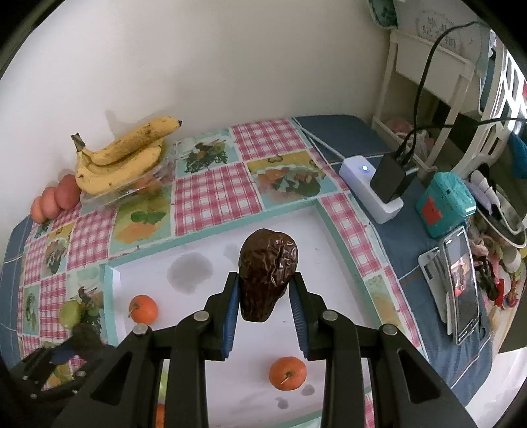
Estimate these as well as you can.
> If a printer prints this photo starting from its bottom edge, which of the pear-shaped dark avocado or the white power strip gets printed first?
The pear-shaped dark avocado
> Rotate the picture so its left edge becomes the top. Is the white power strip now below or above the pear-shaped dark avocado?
Below
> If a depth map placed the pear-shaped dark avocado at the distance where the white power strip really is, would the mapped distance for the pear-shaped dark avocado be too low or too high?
Too high
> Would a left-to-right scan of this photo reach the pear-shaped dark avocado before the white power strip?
Yes
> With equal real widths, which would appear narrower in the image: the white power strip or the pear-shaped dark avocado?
The white power strip
